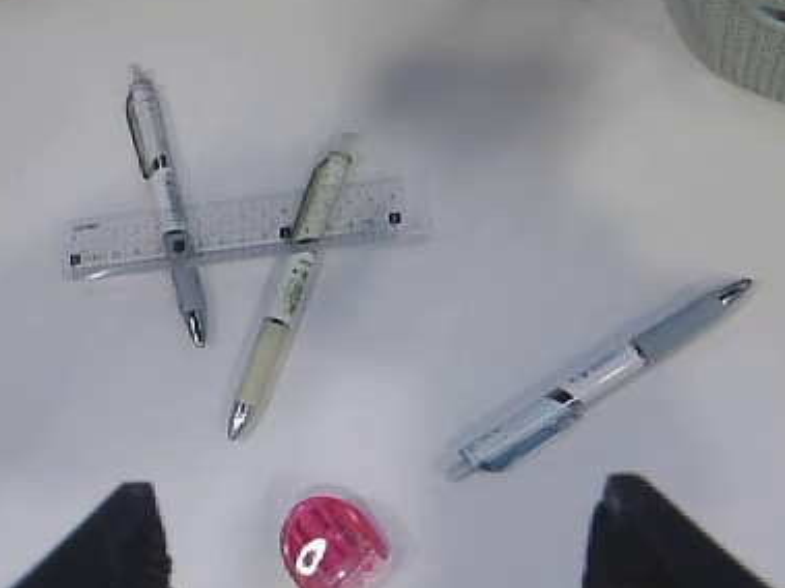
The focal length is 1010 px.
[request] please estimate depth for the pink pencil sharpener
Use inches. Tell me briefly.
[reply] Around 16in.
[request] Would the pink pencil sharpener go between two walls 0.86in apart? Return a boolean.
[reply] False
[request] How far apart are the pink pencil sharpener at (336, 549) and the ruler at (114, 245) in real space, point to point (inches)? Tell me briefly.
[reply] roughly 7in
